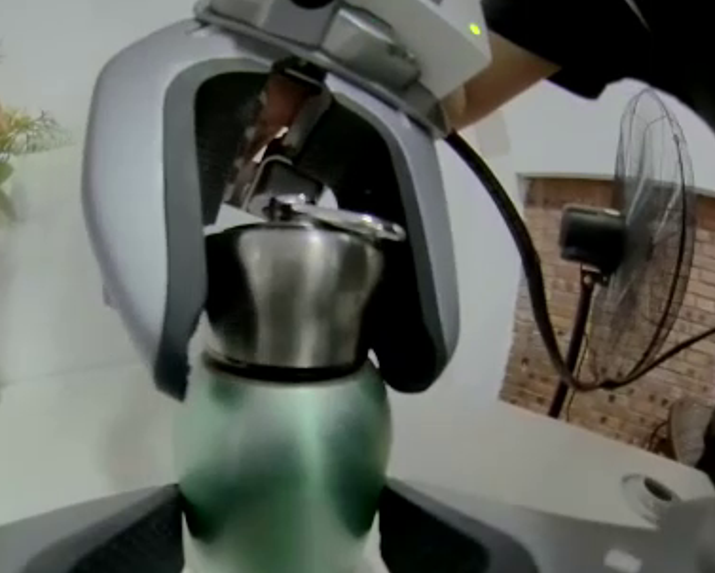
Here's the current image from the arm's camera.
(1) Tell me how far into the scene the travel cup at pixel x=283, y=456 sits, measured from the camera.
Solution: Approximately 5.6 centimetres
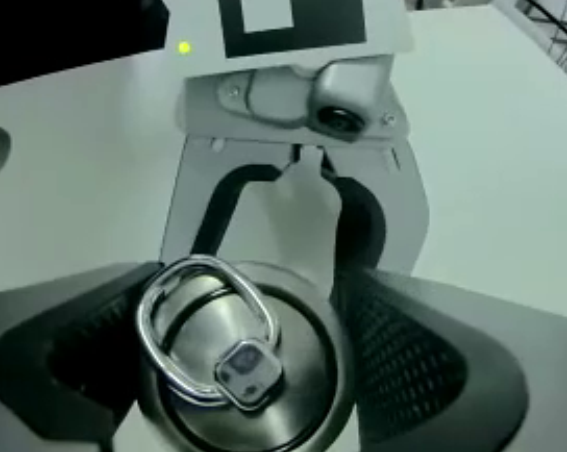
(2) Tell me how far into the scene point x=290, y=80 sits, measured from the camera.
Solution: Approximately 10.6 centimetres
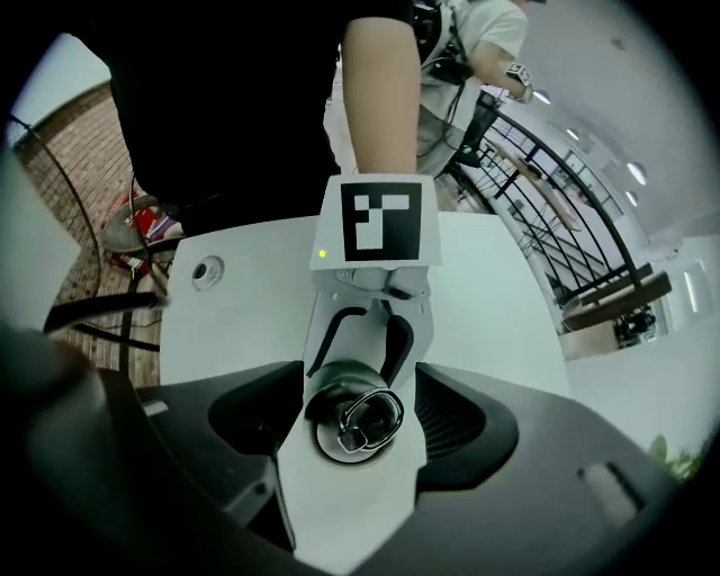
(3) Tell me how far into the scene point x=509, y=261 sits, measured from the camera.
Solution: Approximately 33.9 centimetres
